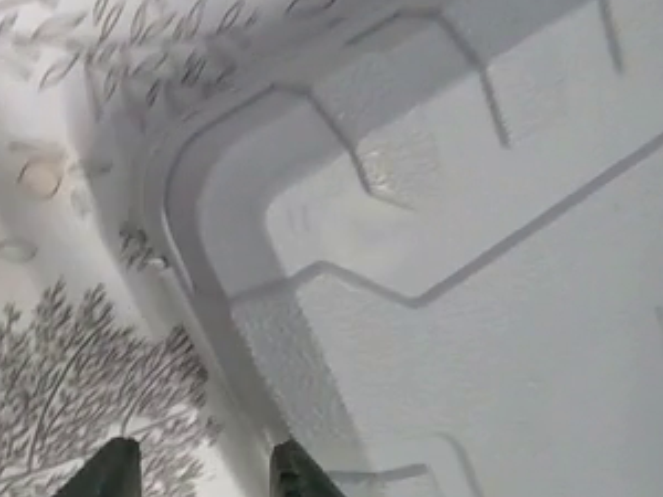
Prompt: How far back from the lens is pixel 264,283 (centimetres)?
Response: Approximately 12.9 cm.

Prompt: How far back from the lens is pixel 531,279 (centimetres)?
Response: Approximately 15.3 cm.

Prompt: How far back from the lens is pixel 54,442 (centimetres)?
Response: Approximately 16.4 cm.

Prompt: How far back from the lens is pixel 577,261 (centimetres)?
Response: Approximately 15.7 cm.

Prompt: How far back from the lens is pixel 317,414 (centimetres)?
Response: Approximately 13.9 cm.

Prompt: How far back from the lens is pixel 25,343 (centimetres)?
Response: Approximately 15.8 cm.

